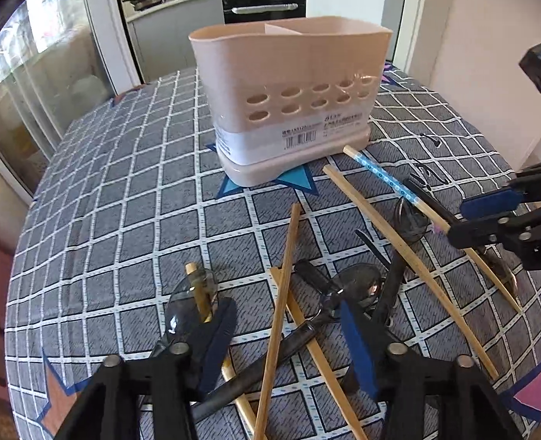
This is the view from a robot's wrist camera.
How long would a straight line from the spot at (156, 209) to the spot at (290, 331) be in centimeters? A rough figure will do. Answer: My estimate is 16 cm.
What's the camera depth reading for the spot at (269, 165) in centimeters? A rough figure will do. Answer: 20 cm or so.
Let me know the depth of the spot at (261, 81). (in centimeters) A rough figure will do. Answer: Depth: 14 cm.
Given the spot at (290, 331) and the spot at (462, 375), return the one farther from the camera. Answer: Looks like the spot at (290, 331).
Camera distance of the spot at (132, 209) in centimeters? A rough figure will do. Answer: Its depth is about 21 cm.
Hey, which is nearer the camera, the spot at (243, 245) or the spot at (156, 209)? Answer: the spot at (243, 245)
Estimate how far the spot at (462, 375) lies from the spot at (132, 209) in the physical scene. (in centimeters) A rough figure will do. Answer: Roughly 27 cm.
